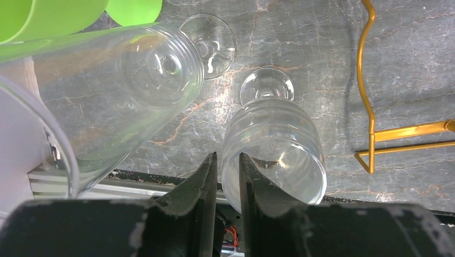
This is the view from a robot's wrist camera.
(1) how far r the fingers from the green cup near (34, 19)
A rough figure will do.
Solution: 13 centimetres
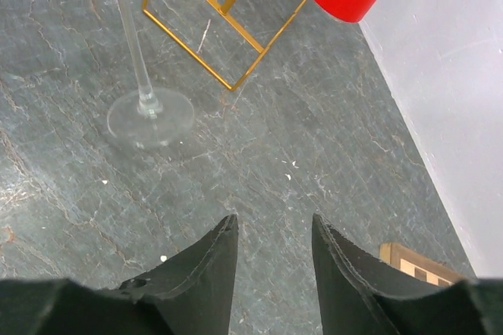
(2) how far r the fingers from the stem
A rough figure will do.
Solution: 29 centimetres
